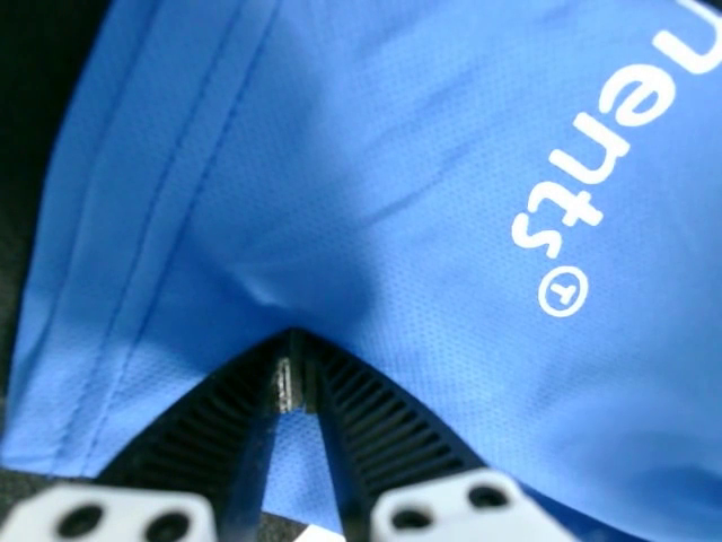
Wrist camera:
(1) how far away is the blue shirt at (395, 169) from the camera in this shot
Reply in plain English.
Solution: Depth: 13.2 cm.
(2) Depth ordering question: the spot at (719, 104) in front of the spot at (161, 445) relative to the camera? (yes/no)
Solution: No.
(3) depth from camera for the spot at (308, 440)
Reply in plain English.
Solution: Roughly 14.1 cm from the viewpoint.
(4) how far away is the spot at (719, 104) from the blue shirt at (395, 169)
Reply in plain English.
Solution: About 9.5 cm.
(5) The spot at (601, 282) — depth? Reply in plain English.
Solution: The spot at (601, 282) sits about 15.2 cm away.
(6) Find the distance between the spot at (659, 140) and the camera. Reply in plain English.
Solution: About 14.1 cm.
